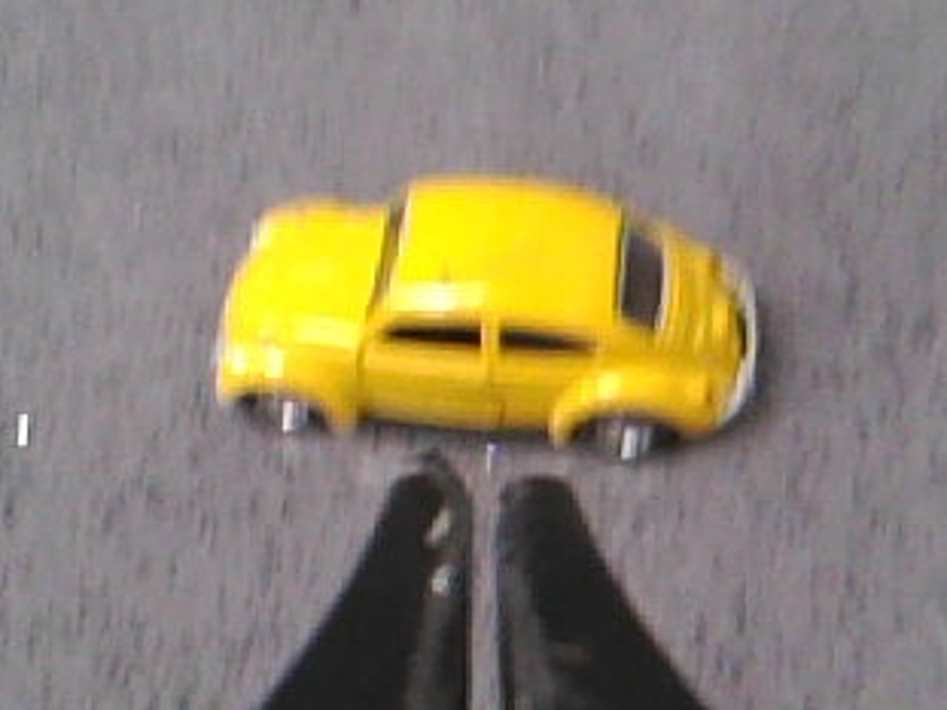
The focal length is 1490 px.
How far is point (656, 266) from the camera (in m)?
0.29
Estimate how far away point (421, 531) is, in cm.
10.0
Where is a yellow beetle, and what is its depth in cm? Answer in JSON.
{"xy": [470, 300], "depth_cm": 28.0}
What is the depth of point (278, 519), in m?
0.29
